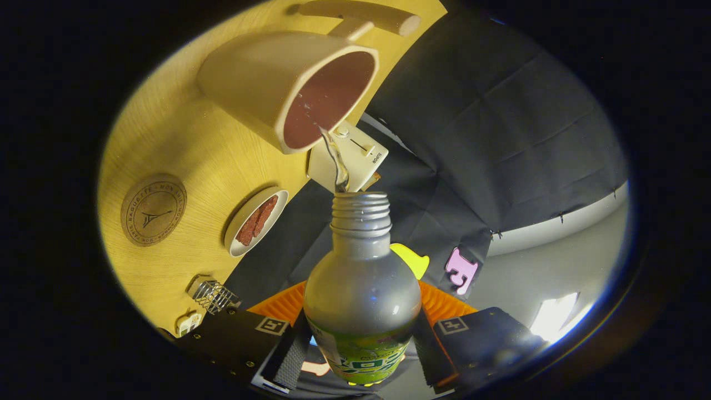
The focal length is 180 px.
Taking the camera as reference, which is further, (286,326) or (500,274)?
(500,274)

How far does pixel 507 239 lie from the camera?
73.13 inches

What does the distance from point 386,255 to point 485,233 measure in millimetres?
1527

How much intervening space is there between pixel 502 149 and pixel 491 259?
2.455m

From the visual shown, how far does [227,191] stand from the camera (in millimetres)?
222

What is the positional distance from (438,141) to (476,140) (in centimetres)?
22.3

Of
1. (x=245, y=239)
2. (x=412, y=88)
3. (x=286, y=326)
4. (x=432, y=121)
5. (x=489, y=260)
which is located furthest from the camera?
(x=489, y=260)

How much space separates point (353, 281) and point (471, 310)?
7.4 centimetres

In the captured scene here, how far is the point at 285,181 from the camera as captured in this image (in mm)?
436

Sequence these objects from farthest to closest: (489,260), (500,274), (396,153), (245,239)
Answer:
(489,260), (500,274), (396,153), (245,239)

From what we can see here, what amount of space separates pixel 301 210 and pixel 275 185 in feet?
0.965

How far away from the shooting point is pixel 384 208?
8.6cm

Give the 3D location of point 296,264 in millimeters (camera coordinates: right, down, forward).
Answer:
(-238, 242, 616)

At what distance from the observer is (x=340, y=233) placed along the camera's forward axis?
8.4 cm

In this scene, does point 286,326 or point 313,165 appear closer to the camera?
point 286,326

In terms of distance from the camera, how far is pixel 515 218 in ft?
3.480

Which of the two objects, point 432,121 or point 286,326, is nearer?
point 286,326

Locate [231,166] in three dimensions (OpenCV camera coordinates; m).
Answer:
(-0.175, -0.063, 0.196)

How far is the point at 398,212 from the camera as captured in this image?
87.4 cm

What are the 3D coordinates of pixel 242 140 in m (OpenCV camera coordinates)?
(-0.152, -0.098, 0.183)

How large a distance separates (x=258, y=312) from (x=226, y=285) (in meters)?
0.637

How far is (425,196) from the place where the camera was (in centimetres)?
98.3

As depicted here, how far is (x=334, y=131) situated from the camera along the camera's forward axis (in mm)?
396
